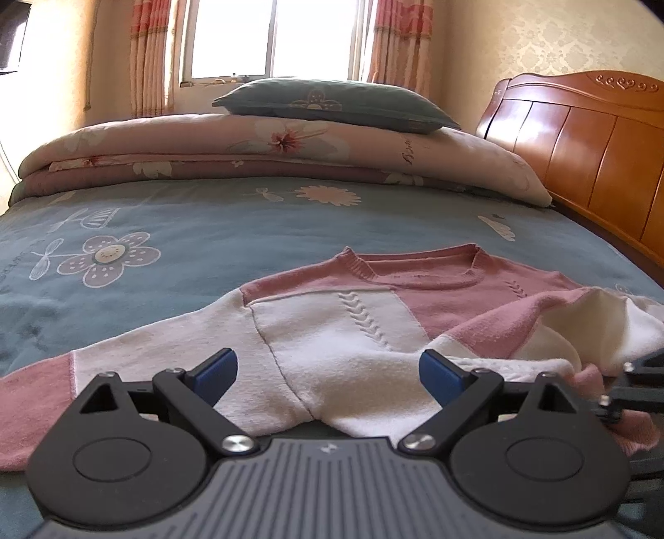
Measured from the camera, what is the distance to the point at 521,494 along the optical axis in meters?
0.04

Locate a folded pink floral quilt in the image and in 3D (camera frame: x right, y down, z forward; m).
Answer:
(265, 154), at (-0.163, -0.326, 0.755)

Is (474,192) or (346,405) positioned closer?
(346,405)

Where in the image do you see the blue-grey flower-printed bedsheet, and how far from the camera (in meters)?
(174, 232), 0.445 meters

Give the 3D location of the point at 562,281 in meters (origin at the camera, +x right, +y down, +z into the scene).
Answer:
(0.385, 0.006, 0.398)

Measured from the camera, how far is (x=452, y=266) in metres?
0.42

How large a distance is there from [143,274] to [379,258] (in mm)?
315

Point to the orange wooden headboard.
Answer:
[581, 149]

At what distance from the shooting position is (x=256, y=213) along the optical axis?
0.54 meters

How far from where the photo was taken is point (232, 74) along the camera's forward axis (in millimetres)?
1967

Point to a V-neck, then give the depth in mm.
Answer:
[373, 299], 337 mm

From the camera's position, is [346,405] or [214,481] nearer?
[214,481]

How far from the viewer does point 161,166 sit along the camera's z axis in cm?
74.0

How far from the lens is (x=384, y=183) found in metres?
0.84

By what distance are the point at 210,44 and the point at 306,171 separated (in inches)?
81.11

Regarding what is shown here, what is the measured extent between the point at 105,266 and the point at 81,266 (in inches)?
1.82

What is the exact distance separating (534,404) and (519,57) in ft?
6.33

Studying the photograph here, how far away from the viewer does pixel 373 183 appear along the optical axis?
0.83m

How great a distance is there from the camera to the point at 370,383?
0.690 ft

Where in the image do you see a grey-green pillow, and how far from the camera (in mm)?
(332,102), 772 mm

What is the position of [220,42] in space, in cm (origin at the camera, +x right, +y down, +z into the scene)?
(-85.3, -186.4, 180.3)
